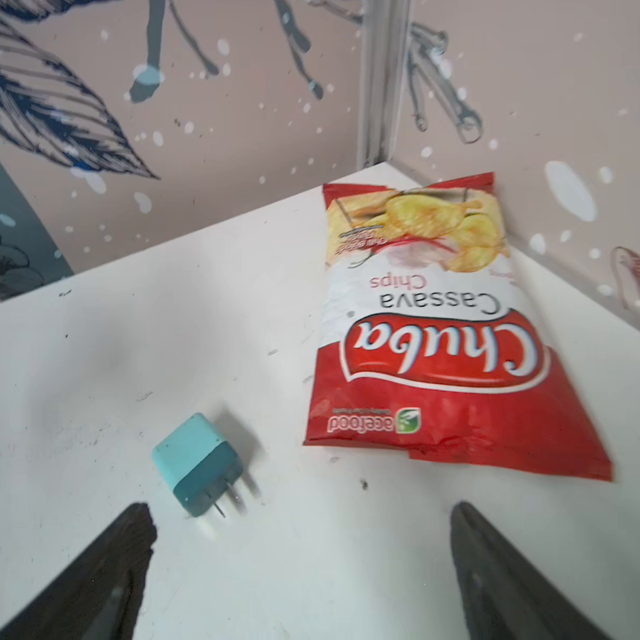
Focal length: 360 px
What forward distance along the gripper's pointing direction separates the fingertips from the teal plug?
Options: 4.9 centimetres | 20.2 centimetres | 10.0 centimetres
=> 10.0 centimetres
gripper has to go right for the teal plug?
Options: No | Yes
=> No
